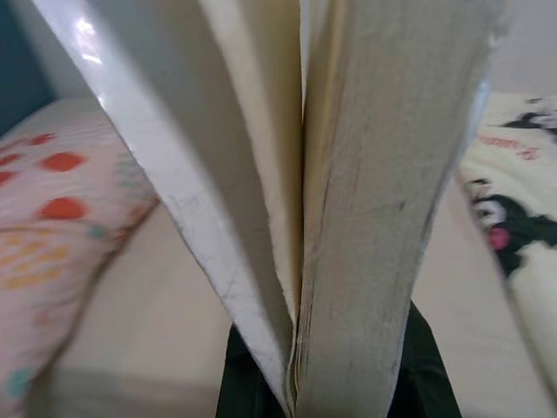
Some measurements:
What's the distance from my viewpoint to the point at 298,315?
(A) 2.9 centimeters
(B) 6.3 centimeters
B
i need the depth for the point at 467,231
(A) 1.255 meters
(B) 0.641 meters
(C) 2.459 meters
B
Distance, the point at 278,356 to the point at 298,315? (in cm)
0.9 centimeters
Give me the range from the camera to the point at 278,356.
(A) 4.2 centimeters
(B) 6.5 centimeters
B
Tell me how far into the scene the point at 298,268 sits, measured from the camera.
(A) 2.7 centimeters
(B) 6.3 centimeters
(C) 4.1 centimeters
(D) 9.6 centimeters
B
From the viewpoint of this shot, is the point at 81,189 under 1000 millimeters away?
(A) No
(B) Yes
B
